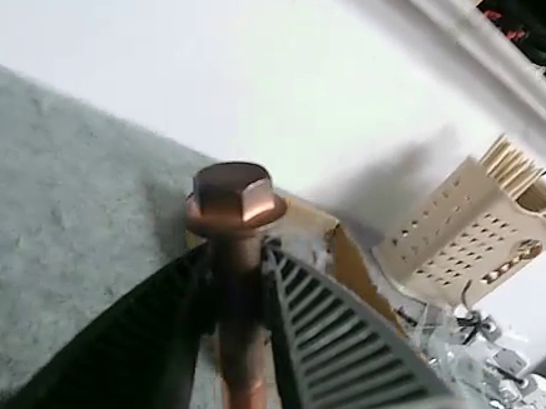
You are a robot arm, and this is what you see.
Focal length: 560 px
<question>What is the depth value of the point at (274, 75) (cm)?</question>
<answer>54.2 cm.</answer>
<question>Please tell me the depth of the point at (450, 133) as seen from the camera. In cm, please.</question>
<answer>70.1 cm.</answer>
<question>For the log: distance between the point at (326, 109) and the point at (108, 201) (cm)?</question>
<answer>28.7 cm.</answer>
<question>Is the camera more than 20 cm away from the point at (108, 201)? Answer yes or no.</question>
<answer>Yes.</answer>
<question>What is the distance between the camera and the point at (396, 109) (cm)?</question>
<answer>64.0 cm.</answer>
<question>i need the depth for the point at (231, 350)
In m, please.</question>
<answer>0.118 m.</answer>
